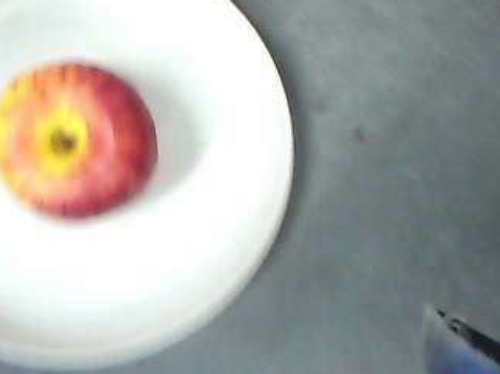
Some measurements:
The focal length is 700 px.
end effector tip to the apple distance: 16cm
distance, fingertips to the plate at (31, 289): 21cm
